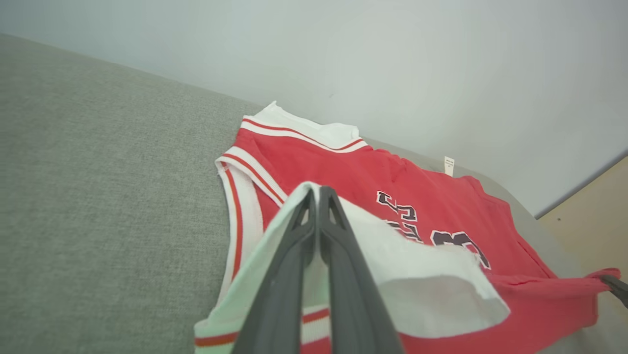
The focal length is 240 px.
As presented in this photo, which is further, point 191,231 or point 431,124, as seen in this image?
point 431,124

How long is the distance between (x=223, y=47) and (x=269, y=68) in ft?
0.274

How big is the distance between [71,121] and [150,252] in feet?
0.415

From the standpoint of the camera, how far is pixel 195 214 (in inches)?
6.13

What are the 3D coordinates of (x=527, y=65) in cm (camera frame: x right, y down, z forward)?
(50.9, -29.5, 54.2)

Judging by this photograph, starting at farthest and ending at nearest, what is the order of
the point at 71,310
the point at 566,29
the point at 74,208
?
the point at 566,29
the point at 74,208
the point at 71,310

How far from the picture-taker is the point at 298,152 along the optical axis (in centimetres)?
25.2

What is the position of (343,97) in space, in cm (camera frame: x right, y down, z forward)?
(6.1, -19.5, 50.9)

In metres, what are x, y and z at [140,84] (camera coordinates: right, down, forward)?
(-0.179, -0.106, 0.234)

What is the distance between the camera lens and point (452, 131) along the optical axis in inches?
25.04

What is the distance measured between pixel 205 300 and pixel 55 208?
96 millimetres

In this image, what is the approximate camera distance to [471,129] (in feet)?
2.115

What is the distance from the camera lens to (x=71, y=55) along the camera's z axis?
0.231 m

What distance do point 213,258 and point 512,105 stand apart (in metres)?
0.806

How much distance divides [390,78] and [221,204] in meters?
0.470

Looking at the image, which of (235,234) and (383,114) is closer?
(235,234)

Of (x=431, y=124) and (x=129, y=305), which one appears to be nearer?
(x=129, y=305)

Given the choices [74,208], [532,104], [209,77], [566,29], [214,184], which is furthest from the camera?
[532,104]

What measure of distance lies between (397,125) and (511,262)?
1.266ft

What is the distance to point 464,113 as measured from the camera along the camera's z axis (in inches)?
23.69

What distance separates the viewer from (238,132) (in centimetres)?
22.9

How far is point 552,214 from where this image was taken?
1076mm

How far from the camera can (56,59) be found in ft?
0.687
